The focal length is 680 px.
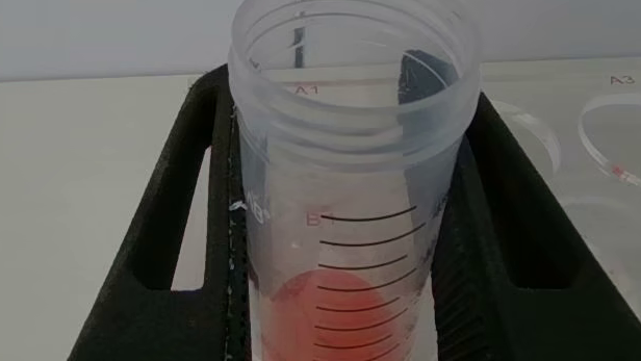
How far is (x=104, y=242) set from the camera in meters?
0.208

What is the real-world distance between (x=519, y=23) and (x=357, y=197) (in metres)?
0.198

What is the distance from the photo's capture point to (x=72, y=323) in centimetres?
18.9

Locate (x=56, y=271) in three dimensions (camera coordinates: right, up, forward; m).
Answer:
(-0.079, -0.027, 0.200)

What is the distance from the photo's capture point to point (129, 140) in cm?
24.0

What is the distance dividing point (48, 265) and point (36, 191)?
32mm

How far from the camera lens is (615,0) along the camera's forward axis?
0.871 ft

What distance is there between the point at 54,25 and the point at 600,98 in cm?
20.4

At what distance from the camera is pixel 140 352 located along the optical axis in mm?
74

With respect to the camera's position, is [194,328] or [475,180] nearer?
[194,328]

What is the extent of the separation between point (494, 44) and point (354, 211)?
19.6cm

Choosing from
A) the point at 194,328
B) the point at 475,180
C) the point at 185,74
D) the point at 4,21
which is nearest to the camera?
the point at 194,328

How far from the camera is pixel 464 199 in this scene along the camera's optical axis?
0.324ft

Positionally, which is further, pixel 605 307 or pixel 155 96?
pixel 155 96

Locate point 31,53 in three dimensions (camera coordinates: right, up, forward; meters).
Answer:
(-0.113, 0.049, 0.253)

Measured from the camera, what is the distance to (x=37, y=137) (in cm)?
23.9

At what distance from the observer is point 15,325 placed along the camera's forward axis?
188 millimetres
